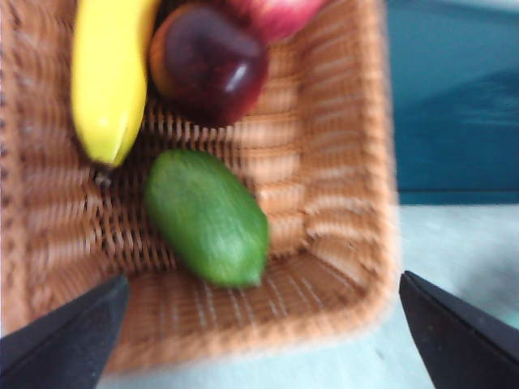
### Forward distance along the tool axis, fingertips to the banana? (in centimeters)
9.7

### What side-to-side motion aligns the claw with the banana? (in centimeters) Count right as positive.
-8.2

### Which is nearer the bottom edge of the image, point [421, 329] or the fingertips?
point [421, 329]

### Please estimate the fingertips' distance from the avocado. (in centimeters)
7.9

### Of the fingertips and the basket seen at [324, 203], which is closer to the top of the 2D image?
the basket seen at [324, 203]

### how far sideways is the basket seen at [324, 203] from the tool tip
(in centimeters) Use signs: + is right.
3.7

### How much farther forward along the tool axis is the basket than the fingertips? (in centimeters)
11.6

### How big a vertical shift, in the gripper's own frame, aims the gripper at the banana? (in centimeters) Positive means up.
6.3

